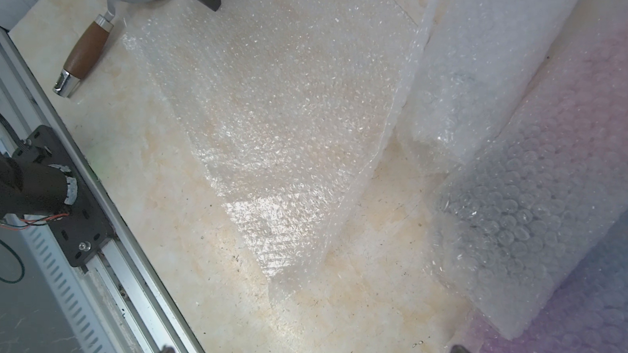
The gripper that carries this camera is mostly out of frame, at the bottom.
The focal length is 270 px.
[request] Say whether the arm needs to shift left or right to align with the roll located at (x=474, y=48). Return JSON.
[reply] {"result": "right"}
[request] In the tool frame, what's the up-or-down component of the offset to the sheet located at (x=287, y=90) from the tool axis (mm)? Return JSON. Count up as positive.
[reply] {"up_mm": 46}
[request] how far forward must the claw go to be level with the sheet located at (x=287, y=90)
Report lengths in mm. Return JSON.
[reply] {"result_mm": 290}
